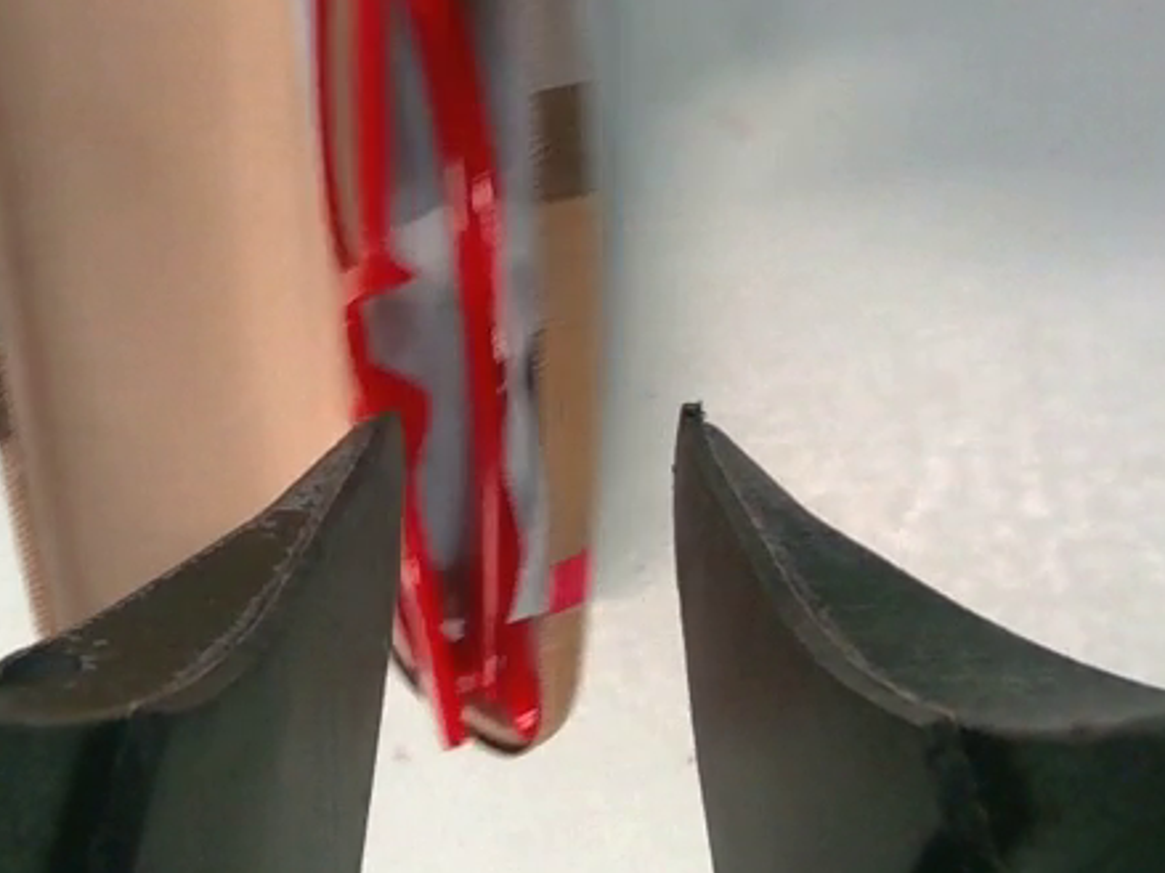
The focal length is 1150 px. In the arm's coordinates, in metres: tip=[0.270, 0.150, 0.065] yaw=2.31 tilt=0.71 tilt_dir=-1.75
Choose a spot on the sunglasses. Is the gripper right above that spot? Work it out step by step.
Sunglasses: pixel (410, 210)
Where the gripper would land: (691, 315)
Error right in the picture ≈ -0.032 m
Error up in the picture ≈ 0.023 m
Picture right, in the arm's axes = (cos(yaw), sin(yaw)) = (cos(2.31), sin(2.31)) = (-0.674, 0.739)
Picture up, in the arm's axes = (-sin(yaw), cos(yaw)) = (-0.739, -0.674)
Move = error right * picture right + error up * picture up = -0.032 * (-0.674, 0.739) + 0.023 * (-0.739, -0.674) = (0.005, -0.039) m
Goal = tip + move = (0.270, 0.150) + (0.005, -0.039) = (0.275, 0.111) m
Distance to move = sqrt(0.005^2 + (-0.039)^2) = 0.039 m
Lined up (within 0.02 m)? 0.039 >= 0.02, so no
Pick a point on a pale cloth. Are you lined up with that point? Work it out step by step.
Pale cloth: pixel (444, 285)
Where the gripper would land: (691, 315)
Error right in the picture ≈ -0.027 m
Error up in the picture ≈ 0.012 m
Picture right, in the arm's axes = (cos(yaw), sin(yaw)) = (cos(2.31), sin(2.31)) = (-0.674, 0.739)
Picture up, in the arm's axes = (-sin(yaw), cos(yaw)) = (-0.739, -0.674)
Move = error right * picture right + error up * picture up = -0.027 * (-0.674, 0.739) + 0.012 * (-0.739, -0.674) = (0.009, -0.028) m
Goal = tip + move = (0.270, 0.150) + (0.009, -0.028) = (0.279, 0.122) m
Distance to move = sqrt(0.009^2 + (-0.028)^2) = 0.029 m
Lined up (within 0.02 m)? 0.029 >= 0.02, so no
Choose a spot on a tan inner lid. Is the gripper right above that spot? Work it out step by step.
Tan inner lid: pixel (118, 184)
Where the gripper would land: (691, 315)
Error right in the picture ≈ -0.088 m
Error up in the picture ≈ 0.022 m
Picture right, in the arm's axes = (cos(yaw), sin(yaw)) = (cos(2.31), sin(2.31)) = (-0.674, 0.739)
Picture up, in the arm's axes = (-sin(yaw), cos(yaw)) = (-0.739, -0.674)
Move = error right * picture right + error up * picture up = -0.088 * (-0.674, 0.739) + 0.022 * (-0.739, -0.674) = (0.043, -0.080) m
Goal = tip + move = (0.270, 0.150) + (0.043, -0.080) = (0.313, 0.070) m
Distance to move = sqrt(0.043^2 + (-0.080)^2) = 0.091 m
Lined up (within 0.02 m)? 0.091 >= 0.02, so no
